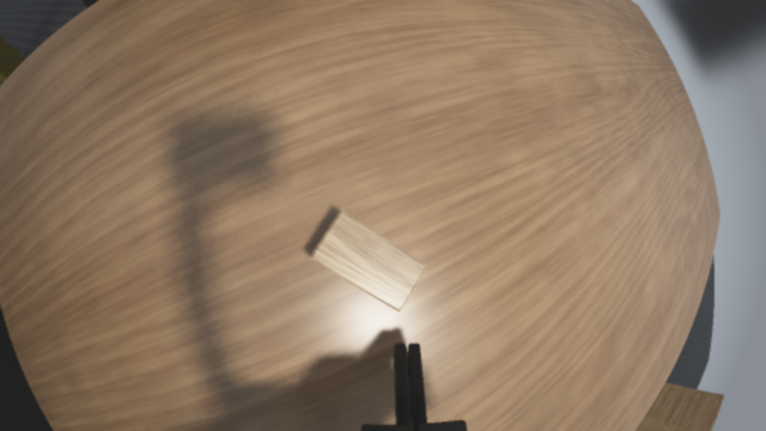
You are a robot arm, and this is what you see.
(1) Find: distance between gripper tips and the surface at 689,232. Answer in inches. Tell me briefly.
Solution: It measures 17.7 inches.
(2) State the up/down offset of the block from the gripper's pointing line in the end effector's frame. Answer in inches. Tell me briefly.
Solution: 1.3 inches up.
(3) How long is a straight line from the fingertips to the surface at 424,102, in inches? Tell me briefly.
Solution: I'd put it at 4.5 inches.
(4) What horizontal-and-vertical displacement aligns the gripper with the surface at 571,93, in inches? Tell me briefly.
Solution: That's 5.3 inches right and 3.6 inches up.
(5) Does reaching the block mean moving the hand left or right? Tell me briefly.
Solution: left
(6) Estimate how much forward motion is left before the fingertips draw level with the block. Answer in inches. Tell me briefly.
Solution: 0.7 inches.
